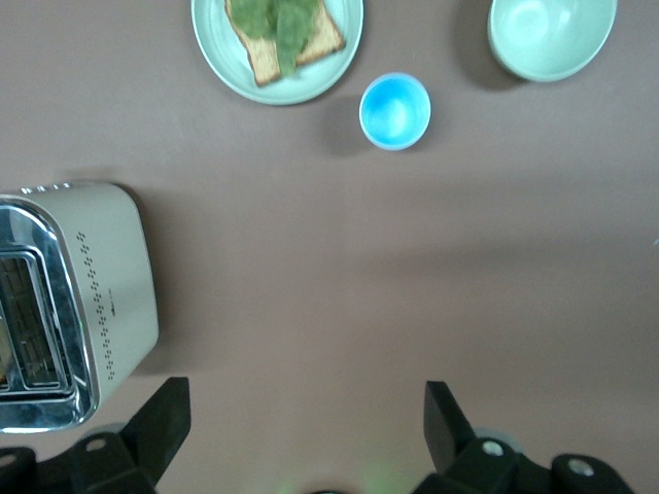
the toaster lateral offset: 24.1 cm left.
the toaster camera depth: 39.1 cm.
